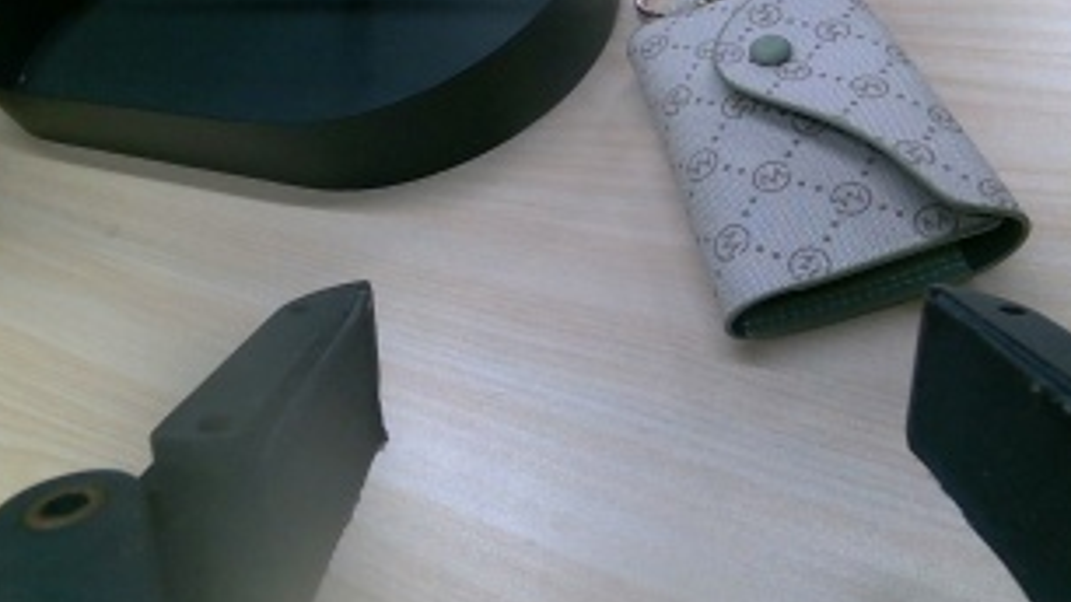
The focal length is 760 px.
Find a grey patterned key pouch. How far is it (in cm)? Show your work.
Pixel: (827, 152)
Opposite edges: (678, 181), (931, 91)
Span in the image = sqrt((931 - 678)^2 + (181 - 91)^2) = 269 px
Real span ≈ 6.1 cm
Distance = focal length * real span / span in the image = 760 * 6.1 / 269 = 17.2 cm
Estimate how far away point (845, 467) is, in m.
0.152
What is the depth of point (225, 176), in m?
0.260
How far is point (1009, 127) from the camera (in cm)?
19.0
